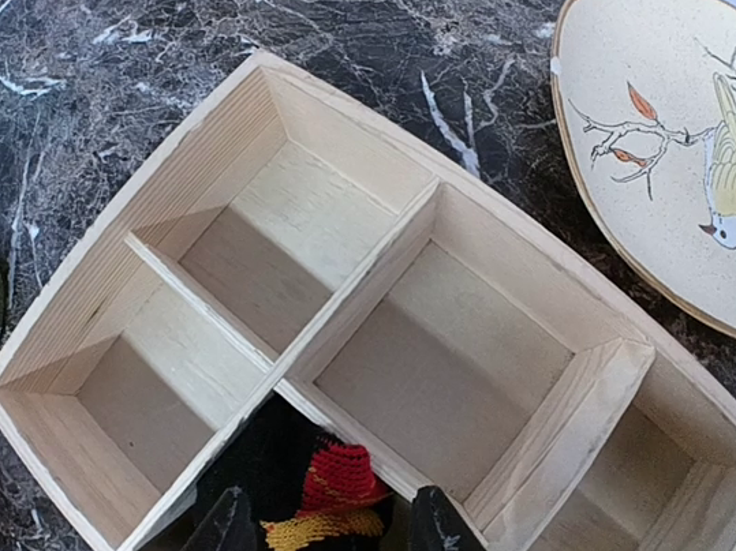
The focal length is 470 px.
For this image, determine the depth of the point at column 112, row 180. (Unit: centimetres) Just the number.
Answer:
19.8
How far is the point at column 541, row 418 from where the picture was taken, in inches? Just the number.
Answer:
5.9
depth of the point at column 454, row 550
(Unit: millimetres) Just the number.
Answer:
70
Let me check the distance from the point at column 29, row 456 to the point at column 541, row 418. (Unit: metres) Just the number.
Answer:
0.172
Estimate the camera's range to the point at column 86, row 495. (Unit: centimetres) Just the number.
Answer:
11.9
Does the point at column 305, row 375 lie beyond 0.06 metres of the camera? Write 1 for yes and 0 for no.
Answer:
1
